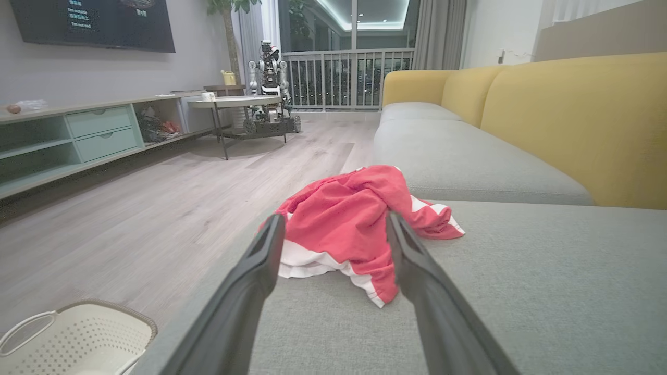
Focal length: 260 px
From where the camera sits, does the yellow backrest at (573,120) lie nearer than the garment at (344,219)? No.
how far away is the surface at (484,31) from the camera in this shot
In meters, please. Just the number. 2.238
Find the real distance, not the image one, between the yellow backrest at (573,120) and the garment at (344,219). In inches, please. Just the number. 34.5
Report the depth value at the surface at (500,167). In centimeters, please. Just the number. 70.2
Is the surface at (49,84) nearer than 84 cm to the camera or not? No.
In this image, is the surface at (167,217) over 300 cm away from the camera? No.
